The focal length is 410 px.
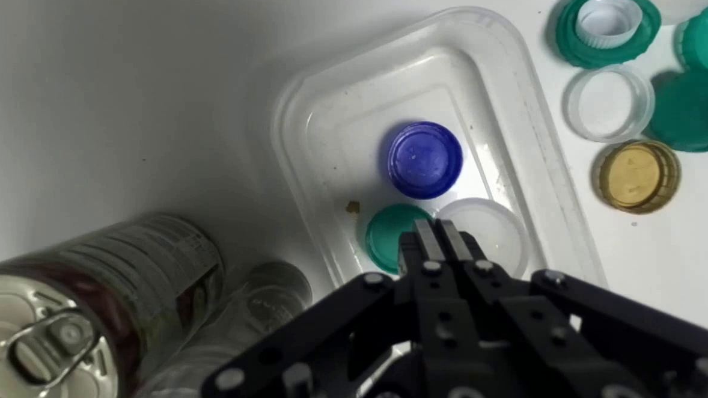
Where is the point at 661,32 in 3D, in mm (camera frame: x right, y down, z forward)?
(162, -88, 217)

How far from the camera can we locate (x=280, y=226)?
23.4cm

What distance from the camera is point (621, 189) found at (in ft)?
0.74

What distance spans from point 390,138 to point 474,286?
125mm

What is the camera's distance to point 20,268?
133mm

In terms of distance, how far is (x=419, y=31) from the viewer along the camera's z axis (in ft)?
0.71

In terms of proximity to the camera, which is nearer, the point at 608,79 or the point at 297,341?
the point at 297,341

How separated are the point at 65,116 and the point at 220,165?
8.8 centimetres

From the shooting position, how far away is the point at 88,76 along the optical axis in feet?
0.73

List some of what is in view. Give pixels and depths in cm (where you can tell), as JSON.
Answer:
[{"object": "clear cap", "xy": [495, 232]}, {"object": "blue cap", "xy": [424, 161], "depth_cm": 22.0}, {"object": "green cap", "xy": [390, 235]}]

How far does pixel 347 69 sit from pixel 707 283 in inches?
9.40

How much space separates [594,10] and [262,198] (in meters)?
0.20

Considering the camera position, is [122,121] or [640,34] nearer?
[640,34]

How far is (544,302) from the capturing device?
3.91 inches

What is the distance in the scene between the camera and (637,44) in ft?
0.65

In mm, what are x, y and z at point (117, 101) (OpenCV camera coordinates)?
(-129, -53, 225)

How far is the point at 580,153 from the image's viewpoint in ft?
0.74

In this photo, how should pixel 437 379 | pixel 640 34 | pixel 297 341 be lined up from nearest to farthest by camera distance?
pixel 437 379 < pixel 297 341 < pixel 640 34
